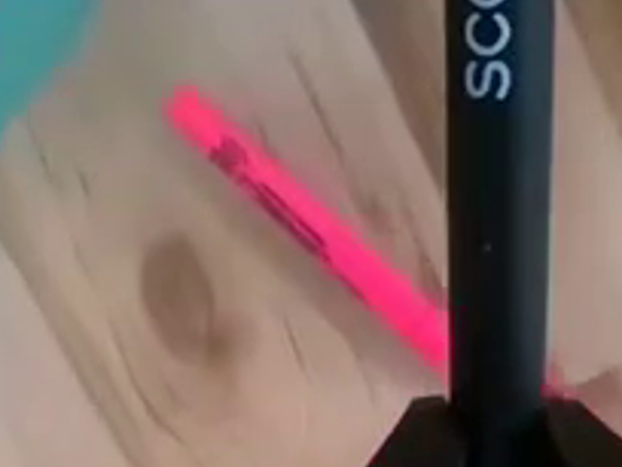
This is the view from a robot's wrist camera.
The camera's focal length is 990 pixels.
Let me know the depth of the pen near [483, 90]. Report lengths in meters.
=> Somewhere near 0.089 meters.
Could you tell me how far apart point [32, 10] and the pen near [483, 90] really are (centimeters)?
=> Straight line: 16.6 centimeters.
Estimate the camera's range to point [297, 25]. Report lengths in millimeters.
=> I'd estimate 229 millimeters.
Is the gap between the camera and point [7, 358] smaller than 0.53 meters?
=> yes
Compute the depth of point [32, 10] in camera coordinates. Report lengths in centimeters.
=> Its depth is about 23.1 centimeters.
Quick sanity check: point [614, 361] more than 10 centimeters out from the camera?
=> yes
